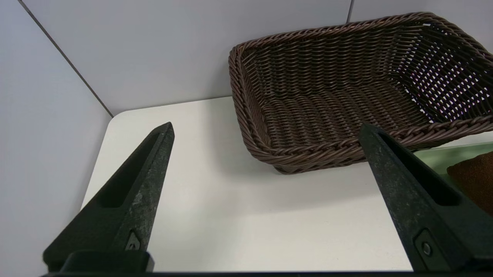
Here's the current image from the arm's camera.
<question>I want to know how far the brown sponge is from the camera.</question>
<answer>It's 10.5 in away.</answer>
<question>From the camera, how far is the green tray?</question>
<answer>Around 12.3 in.</answer>
